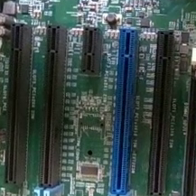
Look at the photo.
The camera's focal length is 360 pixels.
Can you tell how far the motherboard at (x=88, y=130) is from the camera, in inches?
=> 8.3 in
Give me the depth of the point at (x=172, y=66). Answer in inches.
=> 7.6 in
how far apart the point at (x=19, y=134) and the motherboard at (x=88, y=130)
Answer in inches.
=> 1.5 in
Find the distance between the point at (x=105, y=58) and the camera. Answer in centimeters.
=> 20.9 cm
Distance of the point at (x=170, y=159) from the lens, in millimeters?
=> 197 mm
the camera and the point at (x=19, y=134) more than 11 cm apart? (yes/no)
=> Yes
